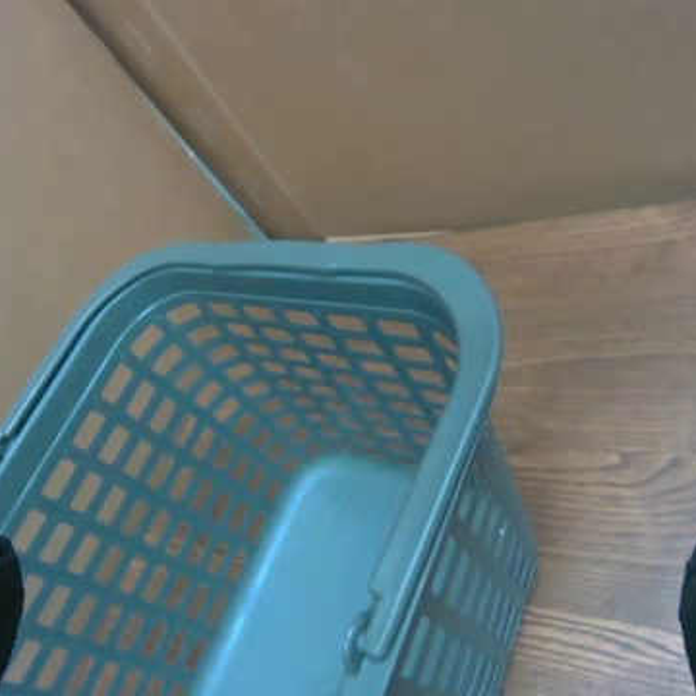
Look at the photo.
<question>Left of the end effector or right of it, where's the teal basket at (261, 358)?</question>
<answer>left</answer>
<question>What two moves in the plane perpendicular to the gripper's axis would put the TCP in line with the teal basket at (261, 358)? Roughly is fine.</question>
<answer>6 cm to the left, then 14 cm down</answer>
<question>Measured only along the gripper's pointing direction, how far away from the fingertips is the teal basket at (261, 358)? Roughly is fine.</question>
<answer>roughly 35 cm</answer>
